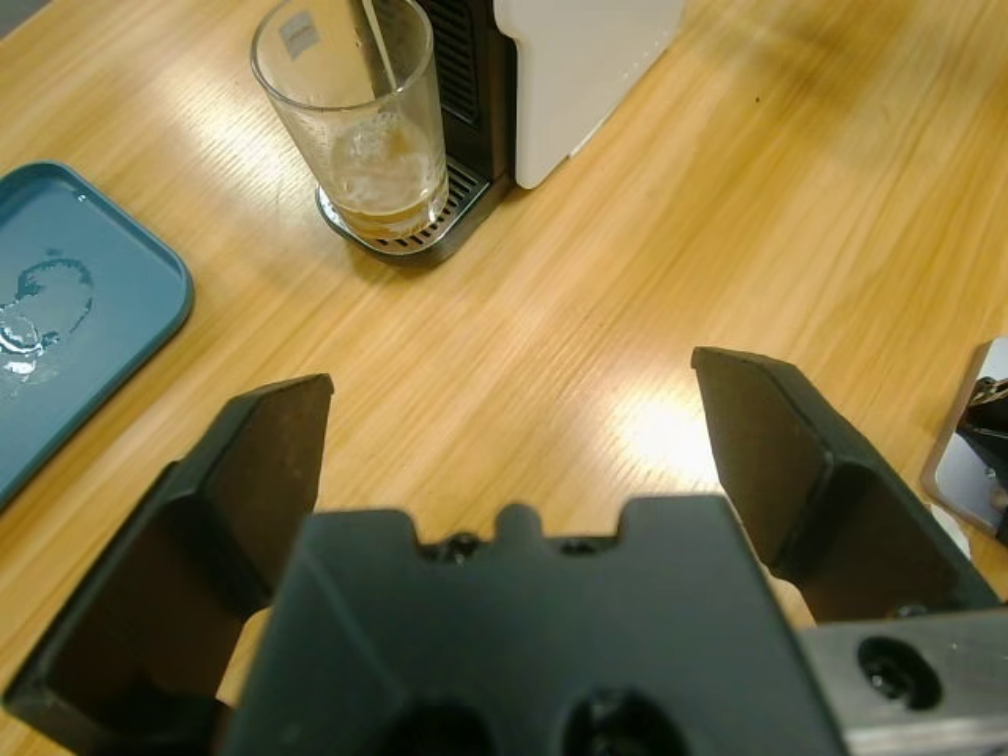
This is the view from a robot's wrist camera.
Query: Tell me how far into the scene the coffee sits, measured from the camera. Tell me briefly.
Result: The depth is 0.224 metres.
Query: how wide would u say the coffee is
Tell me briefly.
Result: 0.054 metres wide.
